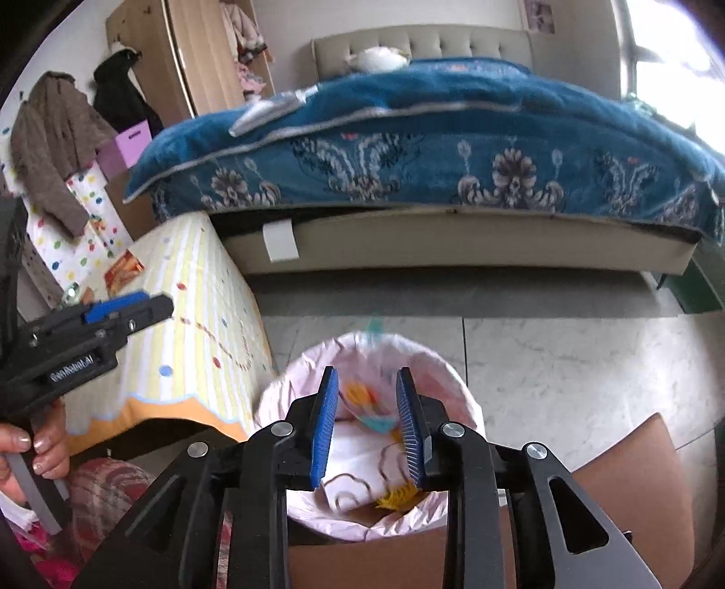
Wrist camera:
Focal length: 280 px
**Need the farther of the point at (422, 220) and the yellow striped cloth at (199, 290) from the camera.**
That's the point at (422, 220).

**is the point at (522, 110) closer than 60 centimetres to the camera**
Yes.

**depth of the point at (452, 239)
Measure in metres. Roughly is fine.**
It's roughly 0.60 metres from the lens.

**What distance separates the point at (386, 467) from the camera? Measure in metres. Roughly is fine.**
Close to 0.36 metres.

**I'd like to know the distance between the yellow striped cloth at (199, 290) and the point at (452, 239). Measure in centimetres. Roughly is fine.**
Around 52 centimetres.

